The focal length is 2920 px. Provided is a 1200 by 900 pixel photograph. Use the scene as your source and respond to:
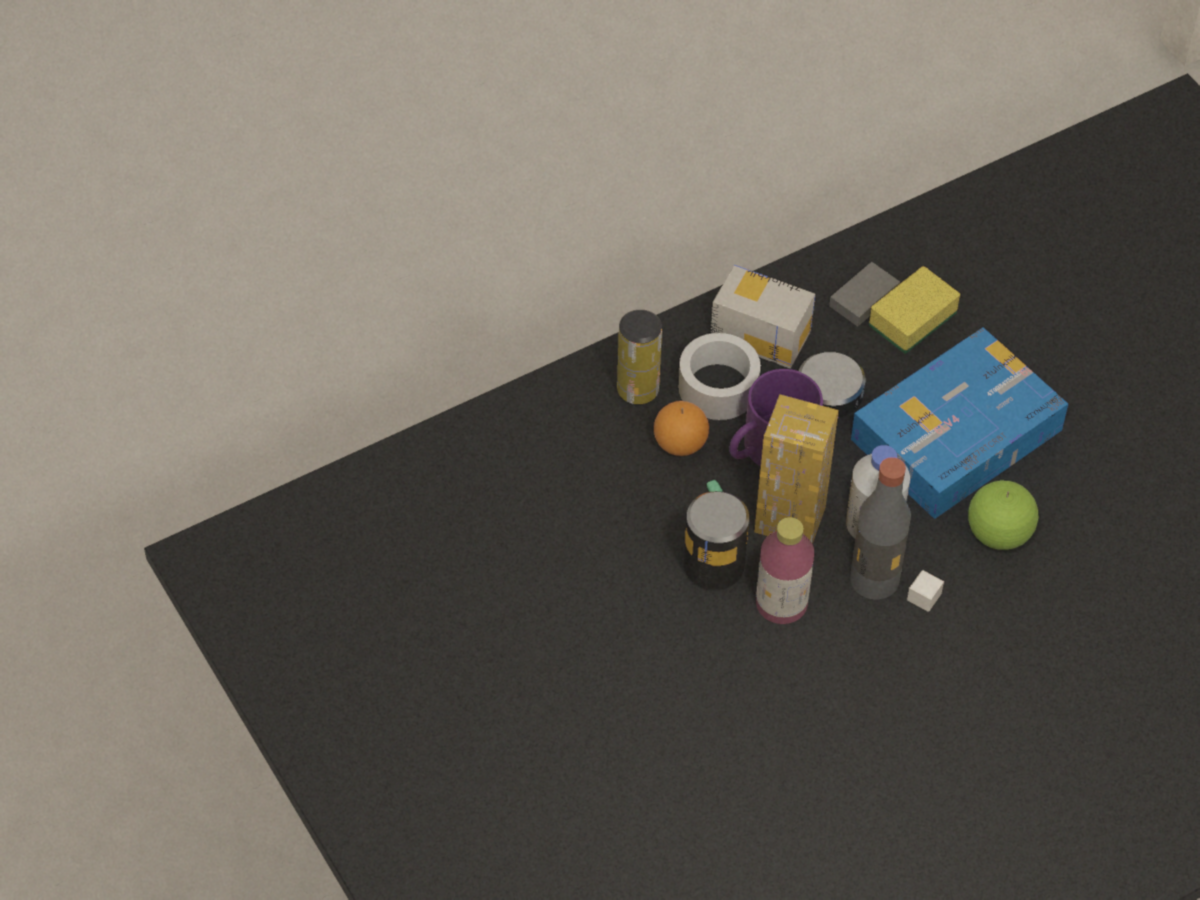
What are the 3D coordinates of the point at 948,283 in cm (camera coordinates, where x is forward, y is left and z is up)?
(380.8, -45.5, 21.7)

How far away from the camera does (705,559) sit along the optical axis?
136.59 inches

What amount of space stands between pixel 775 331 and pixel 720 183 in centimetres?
133.5

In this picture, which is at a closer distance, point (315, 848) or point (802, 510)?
point (802, 510)

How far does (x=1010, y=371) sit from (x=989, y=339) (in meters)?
0.055

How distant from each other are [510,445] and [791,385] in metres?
0.358

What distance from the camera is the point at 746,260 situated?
15.999 ft

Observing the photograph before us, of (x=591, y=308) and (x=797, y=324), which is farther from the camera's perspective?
(x=591, y=308)

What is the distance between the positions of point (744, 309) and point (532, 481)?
1.144 feet

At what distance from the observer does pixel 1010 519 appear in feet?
11.498

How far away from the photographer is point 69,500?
15.002 feet

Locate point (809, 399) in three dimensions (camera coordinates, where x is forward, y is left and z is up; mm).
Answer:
(3625, -260, 63)

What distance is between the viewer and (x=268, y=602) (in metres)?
3.504

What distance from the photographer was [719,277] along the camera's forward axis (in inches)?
191.11

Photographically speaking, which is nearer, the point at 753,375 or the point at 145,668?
the point at 753,375

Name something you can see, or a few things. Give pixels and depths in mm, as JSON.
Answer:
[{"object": "can", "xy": [639, 356], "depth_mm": 3600}, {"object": "box", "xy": [795, 465], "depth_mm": 3436}]

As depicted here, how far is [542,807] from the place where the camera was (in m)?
3.345

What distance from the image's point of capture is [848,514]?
355.9cm
